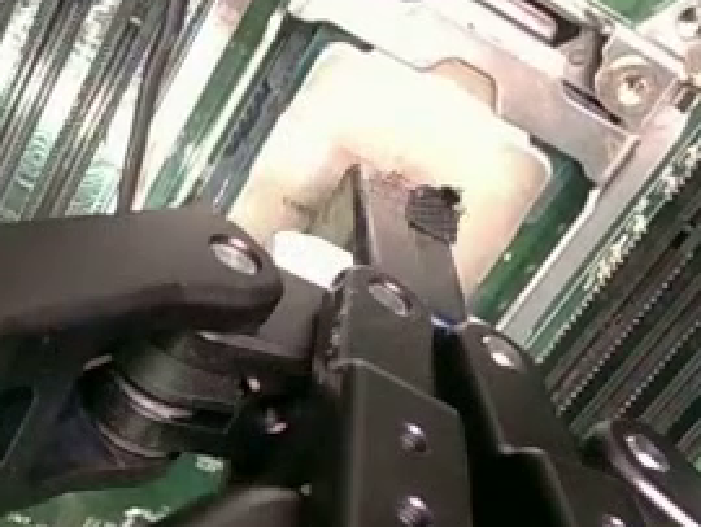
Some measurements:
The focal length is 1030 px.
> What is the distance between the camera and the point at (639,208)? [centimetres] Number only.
17.6
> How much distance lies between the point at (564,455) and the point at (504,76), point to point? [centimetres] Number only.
6.5
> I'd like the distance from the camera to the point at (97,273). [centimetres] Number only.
9.7
